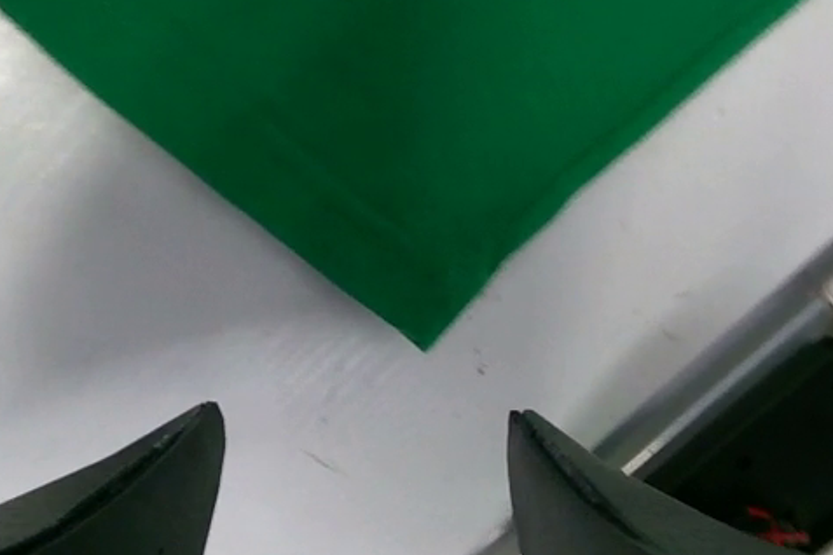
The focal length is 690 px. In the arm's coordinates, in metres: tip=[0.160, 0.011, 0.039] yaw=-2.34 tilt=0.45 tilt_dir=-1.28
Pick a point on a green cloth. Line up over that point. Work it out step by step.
Green cloth: at (399, 88)
Where the gripper would land: (336, 340)
Error right in the picture ≈ 0.017 m
Error up in the picture ≈ 0.063 m
Picture right, in the arm's axes = (cos(yaw), sin(yaw)) = (cos(-2.34), sin(-2.34)) = (-0.696, -0.718)
Picture up, in the arm's axes = (-sin(yaw), cos(yaw)) = (0.718, -0.696)
Move = error right × picture right + error up × picture up = 0.017 × (-0.696, -0.718) + 0.063 × (0.718, -0.696) = (0.033, -0.056) m
Goal = tip + move = (0.160, 0.011) + (0.033, -0.056) = (0.193, -0.045) m
Length of the move = √(0.033² + (-0.056)²) = 0.065 m
Lined up before moving (within 0.02 m)? 0.065 ≥ 0.02, so no
